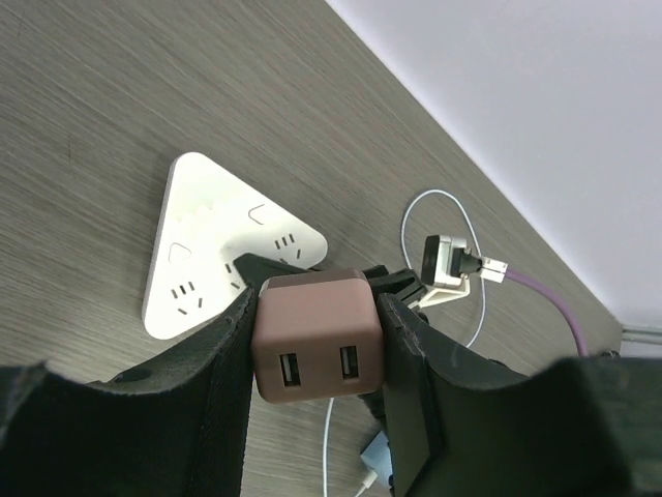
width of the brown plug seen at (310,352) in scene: 3.8 centimetres
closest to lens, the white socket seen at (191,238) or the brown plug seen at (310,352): The brown plug
